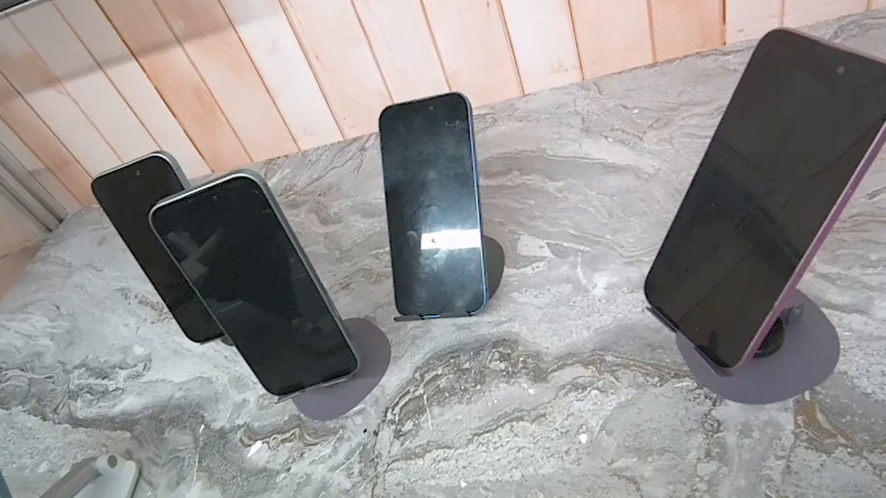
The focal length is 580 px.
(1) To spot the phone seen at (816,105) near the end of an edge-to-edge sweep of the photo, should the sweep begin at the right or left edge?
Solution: Left
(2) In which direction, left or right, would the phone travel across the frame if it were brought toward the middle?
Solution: Left
